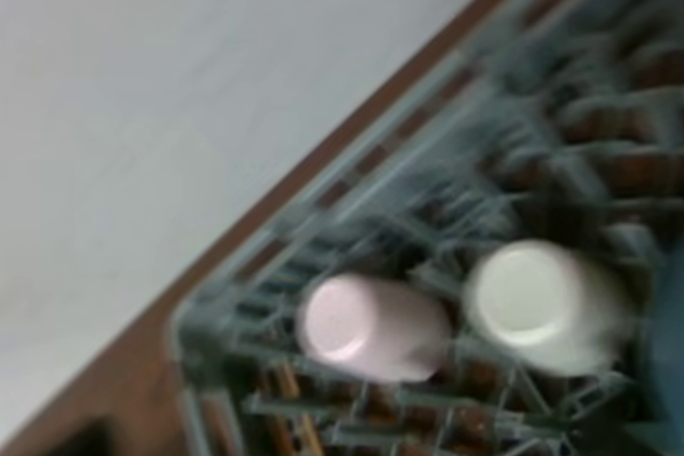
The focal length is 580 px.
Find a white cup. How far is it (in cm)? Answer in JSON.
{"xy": [544, 298], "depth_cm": 28.6}
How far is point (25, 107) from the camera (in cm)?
43.2
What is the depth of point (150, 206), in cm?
55.3
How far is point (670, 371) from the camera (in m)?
0.26
